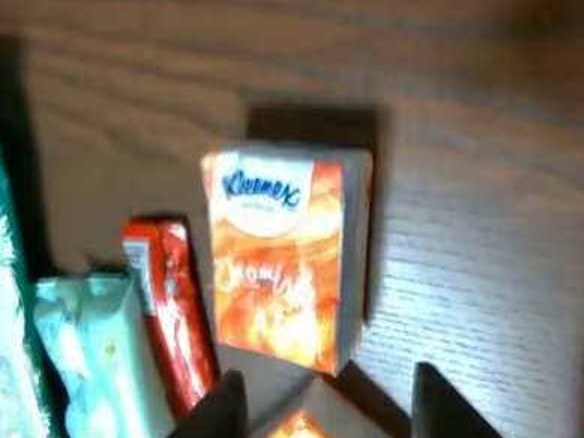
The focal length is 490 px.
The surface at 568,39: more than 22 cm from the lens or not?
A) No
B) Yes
A
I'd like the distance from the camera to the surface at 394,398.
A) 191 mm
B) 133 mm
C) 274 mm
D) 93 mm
A
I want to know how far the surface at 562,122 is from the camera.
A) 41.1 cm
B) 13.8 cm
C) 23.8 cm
B
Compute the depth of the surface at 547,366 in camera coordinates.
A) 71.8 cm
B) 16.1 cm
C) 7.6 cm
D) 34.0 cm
B
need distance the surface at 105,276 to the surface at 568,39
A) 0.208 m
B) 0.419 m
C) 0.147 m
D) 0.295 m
A
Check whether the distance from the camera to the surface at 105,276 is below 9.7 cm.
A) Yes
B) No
B
